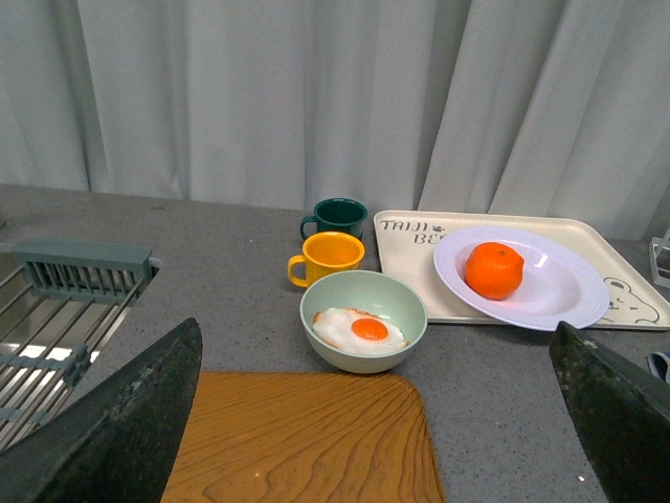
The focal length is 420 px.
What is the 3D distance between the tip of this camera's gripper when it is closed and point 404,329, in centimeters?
37.3

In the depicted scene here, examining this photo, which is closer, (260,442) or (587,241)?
(260,442)

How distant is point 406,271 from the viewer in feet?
1.960

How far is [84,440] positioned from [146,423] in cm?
1.3

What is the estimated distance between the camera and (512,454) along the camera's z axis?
37.1 cm

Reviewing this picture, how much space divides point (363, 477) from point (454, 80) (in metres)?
0.517

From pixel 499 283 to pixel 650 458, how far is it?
476mm

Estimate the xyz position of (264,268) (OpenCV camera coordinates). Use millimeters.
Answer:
(-98, 16, 589)

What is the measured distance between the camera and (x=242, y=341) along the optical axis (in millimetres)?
468

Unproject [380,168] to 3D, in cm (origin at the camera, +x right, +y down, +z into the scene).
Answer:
(7.5, -14.6, 68.1)

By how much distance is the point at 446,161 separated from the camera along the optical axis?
66.1cm

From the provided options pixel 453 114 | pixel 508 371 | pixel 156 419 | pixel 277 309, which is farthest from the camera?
pixel 453 114

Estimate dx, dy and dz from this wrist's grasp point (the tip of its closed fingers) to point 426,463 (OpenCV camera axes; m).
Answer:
(0.067, 0.154, 0.247)

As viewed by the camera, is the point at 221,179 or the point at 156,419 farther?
the point at 221,179

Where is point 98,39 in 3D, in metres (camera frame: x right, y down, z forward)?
(-0.337, -0.312, 0.592)

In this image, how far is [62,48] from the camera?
0.631 metres

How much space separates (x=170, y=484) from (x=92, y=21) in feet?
1.986

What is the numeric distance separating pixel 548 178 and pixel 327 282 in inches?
17.00

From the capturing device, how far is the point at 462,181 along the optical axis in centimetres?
68.4

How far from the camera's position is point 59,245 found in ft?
1.974

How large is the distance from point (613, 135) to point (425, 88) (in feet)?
0.982

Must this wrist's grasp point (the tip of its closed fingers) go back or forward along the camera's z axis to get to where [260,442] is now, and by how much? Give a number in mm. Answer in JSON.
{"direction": "forward", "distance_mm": 252}

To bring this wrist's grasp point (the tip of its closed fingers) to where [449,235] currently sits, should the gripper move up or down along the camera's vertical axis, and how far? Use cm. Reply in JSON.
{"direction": "up", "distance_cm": 5.2}

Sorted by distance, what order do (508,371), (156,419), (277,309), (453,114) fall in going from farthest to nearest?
(453,114)
(277,309)
(508,371)
(156,419)

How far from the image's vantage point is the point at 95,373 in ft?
1.398

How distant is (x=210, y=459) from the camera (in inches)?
13.34
